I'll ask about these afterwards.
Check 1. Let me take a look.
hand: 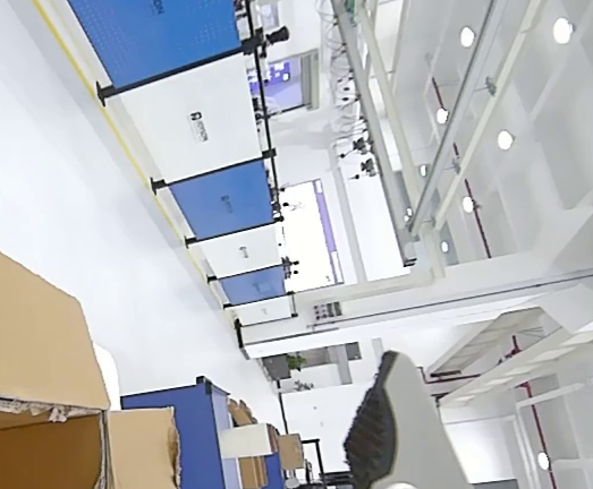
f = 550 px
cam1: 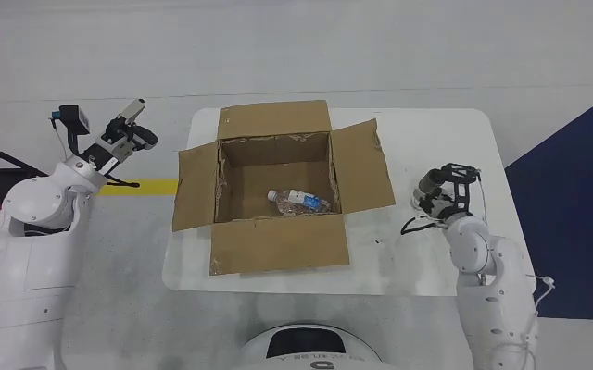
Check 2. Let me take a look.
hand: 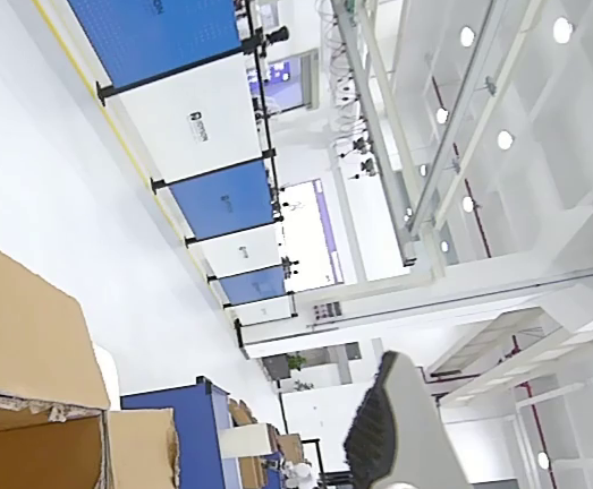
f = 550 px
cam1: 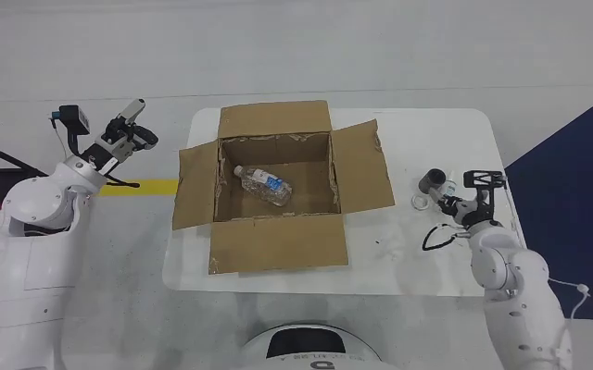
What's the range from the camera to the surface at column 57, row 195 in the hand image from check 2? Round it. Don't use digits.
Two hundred sixty-three centimetres.
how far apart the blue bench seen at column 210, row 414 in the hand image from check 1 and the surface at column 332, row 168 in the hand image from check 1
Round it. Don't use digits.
Six hundred seventeen centimetres.
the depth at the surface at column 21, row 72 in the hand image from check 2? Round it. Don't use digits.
Two hundred fifty-two centimetres.
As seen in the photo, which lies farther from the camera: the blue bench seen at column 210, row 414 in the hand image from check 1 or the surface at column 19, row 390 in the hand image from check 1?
The blue bench seen at column 210, row 414 in the hand image from check 1.
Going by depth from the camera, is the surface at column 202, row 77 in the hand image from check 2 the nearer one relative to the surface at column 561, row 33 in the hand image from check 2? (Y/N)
Y.
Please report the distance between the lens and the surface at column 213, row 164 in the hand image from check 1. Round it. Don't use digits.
Four hundred ninety-three centimetres.
